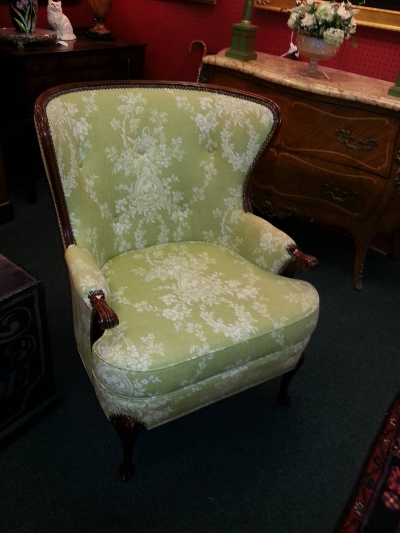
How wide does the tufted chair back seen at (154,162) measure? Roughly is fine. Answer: Somewhere near 0.6 metres.
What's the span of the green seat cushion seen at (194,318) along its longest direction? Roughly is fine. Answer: It measures roughly 0.6 metres.
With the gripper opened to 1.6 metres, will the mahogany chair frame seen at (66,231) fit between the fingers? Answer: yes
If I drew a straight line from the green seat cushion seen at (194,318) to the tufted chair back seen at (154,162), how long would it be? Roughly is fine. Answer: I'd say 0.5 metres.
